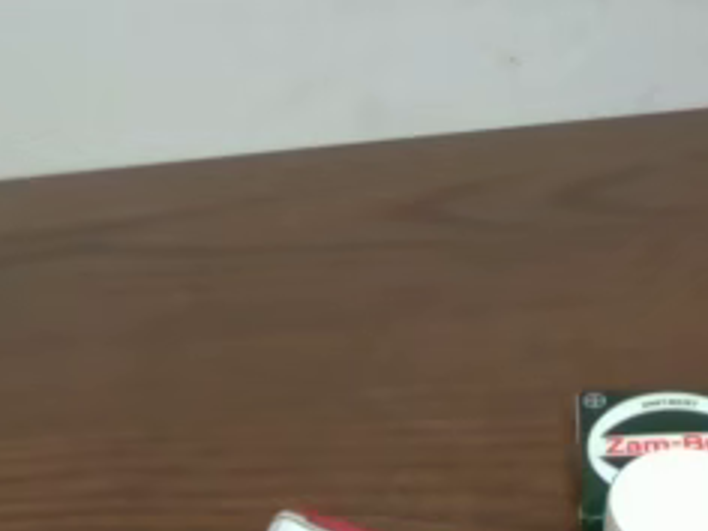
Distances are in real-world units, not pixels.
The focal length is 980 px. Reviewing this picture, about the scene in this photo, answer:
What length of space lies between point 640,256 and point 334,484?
195mm

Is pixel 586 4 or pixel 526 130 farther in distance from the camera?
pixel 526 130

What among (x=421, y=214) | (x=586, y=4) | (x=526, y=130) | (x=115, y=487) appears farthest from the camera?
(x=526, y=130)

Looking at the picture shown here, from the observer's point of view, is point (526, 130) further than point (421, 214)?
Yes

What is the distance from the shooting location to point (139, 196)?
0.61m

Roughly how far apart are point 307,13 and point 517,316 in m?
0.25

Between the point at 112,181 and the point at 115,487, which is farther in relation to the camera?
the point at 112,181

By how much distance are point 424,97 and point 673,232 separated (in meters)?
0.19

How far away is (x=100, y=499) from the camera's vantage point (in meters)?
0.38

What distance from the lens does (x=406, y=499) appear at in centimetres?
34.9

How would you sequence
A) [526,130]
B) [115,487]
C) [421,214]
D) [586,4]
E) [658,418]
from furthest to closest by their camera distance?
1. [526,130]
2. [586,4]
3. [421,214]
4. [115,487]
5. [658,418]

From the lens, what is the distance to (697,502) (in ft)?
0.58

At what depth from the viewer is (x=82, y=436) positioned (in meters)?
0.41

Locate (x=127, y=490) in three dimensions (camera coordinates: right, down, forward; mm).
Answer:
(-86, 86, 378)

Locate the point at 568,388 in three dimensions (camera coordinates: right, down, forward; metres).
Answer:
(0.087, 0.050, 0.387)

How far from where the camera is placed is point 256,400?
413 mm

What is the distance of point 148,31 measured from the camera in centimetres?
59.9

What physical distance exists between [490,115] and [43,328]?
11.47 inches

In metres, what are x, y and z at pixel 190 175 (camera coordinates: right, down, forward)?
(-0.102, -0.056, 0.626)

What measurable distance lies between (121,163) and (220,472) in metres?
0.32

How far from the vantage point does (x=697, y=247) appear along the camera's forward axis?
1.507 ft

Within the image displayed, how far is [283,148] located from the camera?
0.63 meters

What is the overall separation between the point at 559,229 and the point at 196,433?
0.21 metres
